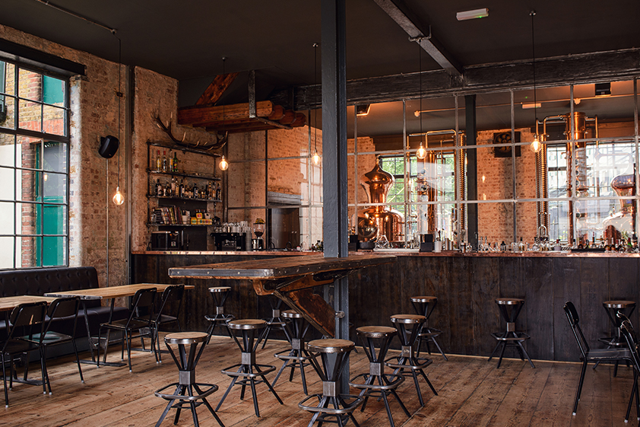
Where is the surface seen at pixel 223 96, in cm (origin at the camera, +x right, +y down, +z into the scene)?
(-160, -195, 931)

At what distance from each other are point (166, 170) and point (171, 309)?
223 centimetres

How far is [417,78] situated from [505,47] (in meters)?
1.69

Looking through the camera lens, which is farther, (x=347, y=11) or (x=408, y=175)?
(x=408, y=175)

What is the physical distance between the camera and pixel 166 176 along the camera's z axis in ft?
30.4

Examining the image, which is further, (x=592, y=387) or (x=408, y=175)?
(x=408, y=175)

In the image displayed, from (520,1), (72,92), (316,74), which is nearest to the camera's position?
(520,1)

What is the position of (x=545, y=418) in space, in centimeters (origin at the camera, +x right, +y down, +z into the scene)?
(173, 157, 421)

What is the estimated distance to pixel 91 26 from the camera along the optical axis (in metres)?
7.12

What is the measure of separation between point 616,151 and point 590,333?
5151mm

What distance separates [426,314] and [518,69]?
438 cm

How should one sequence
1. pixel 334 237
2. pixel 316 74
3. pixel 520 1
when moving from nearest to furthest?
1. pixel 334 237
2. pixel 520 1
3. pixel 316 74

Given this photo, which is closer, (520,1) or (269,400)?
(269,400)

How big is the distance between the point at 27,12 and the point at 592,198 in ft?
26.0

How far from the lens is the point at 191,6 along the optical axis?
6493 mm

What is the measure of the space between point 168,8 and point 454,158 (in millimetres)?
6818

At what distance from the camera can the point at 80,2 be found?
21.0 feet

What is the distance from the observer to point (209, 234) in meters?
10.0

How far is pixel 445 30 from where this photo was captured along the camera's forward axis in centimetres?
723

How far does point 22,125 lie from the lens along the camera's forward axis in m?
7.41

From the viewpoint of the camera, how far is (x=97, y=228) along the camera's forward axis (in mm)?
8110

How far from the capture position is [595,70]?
8094 millimetres

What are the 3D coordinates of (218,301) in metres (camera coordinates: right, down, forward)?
(-1.43, 1.24, 7.89)
